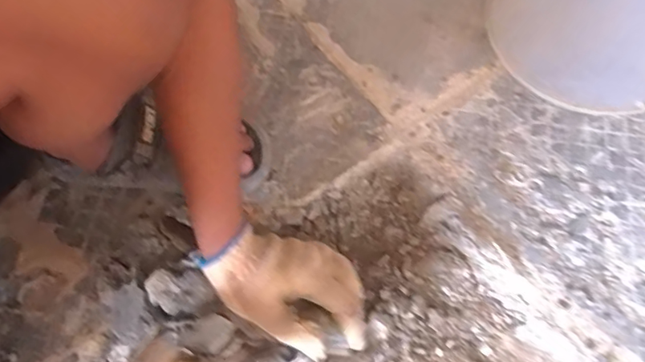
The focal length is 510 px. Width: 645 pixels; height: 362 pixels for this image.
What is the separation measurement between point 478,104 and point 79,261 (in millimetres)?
509

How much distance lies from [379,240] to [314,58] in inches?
10.02

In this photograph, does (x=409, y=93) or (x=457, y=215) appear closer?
(x=457, y=215)

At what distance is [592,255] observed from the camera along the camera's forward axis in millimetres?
559

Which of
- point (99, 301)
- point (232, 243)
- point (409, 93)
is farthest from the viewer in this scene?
point (409, 93)

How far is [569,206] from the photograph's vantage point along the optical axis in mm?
584

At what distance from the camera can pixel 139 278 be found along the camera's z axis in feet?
1.715

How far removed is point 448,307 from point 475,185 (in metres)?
0.144

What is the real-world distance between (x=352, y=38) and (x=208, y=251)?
1.173ft

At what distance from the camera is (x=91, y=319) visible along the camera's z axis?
21.35 inches

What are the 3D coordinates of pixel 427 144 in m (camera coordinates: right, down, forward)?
(0.127, -0.044, 0.614)

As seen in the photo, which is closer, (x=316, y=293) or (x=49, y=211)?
(x=316, y=293)

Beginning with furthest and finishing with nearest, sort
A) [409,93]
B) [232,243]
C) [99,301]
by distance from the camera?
[409,93], [99,301], [232,243]

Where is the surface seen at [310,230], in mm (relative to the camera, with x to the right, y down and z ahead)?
(-14, 57, 586)

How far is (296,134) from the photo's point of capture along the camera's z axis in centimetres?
62.4

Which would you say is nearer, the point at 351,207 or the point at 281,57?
the point at 351,207

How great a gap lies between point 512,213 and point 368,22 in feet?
1.043

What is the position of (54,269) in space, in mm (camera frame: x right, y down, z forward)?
(-297, 98, 564)

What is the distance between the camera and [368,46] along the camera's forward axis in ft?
2.216

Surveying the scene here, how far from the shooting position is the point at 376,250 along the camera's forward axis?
1.932 feet

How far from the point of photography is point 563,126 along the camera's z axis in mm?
622

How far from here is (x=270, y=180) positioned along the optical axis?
596 millimetres

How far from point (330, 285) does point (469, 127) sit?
276 mm
